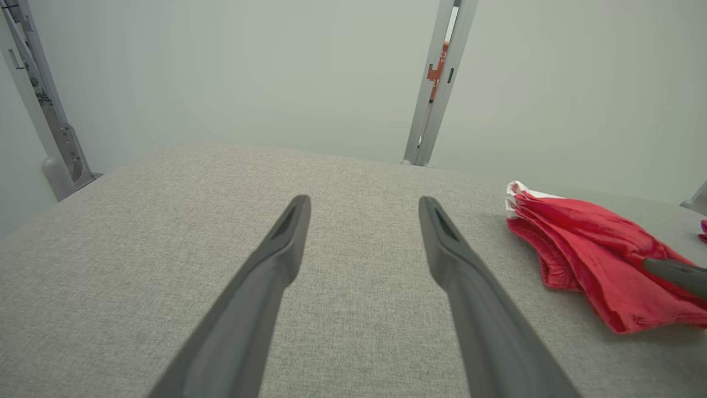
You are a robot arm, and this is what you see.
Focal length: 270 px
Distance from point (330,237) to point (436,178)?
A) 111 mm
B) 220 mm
B
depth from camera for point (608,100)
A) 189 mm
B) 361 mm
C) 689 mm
C
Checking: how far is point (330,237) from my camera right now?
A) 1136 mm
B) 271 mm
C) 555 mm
B
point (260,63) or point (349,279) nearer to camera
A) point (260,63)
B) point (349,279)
B
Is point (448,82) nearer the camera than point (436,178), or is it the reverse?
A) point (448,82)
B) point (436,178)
B
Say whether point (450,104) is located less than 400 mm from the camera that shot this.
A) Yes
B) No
B
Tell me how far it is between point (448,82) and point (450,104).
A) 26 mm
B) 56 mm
B
